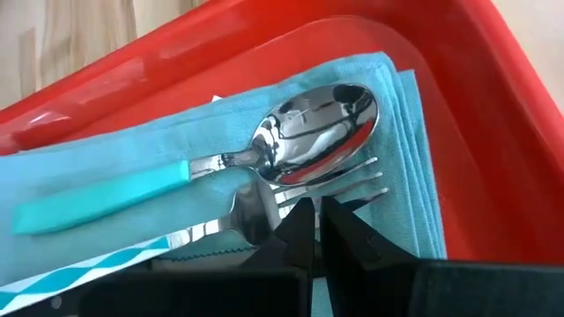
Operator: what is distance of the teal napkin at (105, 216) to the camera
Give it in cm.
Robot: The depth is 14.0 centimeters.
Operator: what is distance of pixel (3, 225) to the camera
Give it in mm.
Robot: Depth: 159 millimeters.
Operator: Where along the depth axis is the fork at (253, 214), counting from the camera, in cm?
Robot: About 12.0 centimeters from the camera.
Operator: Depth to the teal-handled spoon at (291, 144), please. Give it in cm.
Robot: It's roughly 11.7 centimeters from the lens.
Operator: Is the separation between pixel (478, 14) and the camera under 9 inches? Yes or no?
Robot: yes
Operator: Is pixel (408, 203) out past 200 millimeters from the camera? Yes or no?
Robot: no
